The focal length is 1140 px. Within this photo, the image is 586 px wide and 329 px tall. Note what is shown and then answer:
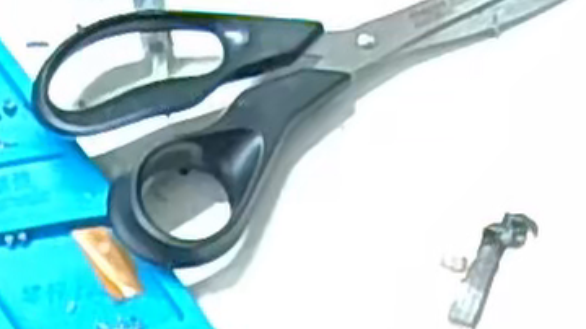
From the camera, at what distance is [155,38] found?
0.358 meters

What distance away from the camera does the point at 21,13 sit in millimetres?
368

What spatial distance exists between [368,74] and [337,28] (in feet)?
0.058

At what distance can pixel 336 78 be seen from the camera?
13.67 inches

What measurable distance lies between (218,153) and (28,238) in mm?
61

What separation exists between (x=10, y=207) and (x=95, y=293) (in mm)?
38

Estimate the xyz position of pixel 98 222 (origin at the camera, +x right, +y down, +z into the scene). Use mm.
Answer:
(-57, 17, 331)

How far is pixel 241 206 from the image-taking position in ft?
1.081

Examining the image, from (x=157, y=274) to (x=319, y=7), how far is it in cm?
10.2

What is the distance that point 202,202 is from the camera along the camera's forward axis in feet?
1.109

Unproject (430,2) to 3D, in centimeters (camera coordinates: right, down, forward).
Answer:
(4.3, -5.1, 36.4)

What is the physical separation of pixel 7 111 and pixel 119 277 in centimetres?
6.6

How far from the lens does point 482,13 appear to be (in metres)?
0.365

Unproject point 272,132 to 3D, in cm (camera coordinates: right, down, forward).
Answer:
(-0.6, -0.9, 33.5)

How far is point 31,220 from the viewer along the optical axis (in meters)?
0.331

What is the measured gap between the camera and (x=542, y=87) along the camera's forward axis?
40.2 centimetres

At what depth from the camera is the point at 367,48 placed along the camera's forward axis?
35.4 centimetres

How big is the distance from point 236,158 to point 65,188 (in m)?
0.052
